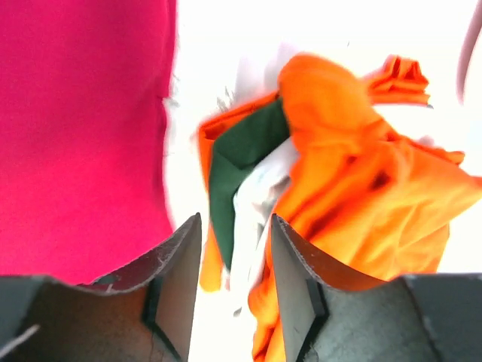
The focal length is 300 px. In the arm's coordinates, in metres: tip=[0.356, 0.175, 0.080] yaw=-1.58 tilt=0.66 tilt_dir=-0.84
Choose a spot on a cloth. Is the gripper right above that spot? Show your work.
Cloth: pixel (369, 188)
Spot straight below the gripper: (185, 174)
Gap right in the image ≈ 0.072 m
Gap up in the image ≈ 0.011 m (as if seen from straight overhead; perspective puts the point's pixel below the landing spot)
Image right, in the arm's axes = (cos(yaw), sin(yaw)) = (cos(-1.58), sin(-1.58)) = (-0.009, -1.000)
Image up, in the arm's axes = (-sin(yaw), cos(yaw)) = (1.000, -0.009)
Move = gap right × image right + gap up × image up = 0.072 × (-0.009, -1.000) + 0.011 × (1.000, -0.009) = (0.010, -0.072) m
Goal = tip + move = (0.356, 0.175) + (0.010, -0.072) = (0.366, 0.103) m
Distance to move = √(0.010² + (-0.072)²) = 0.073 m
Lined up (within 0.02 m)? 0.073 ≥ 0.02, so no
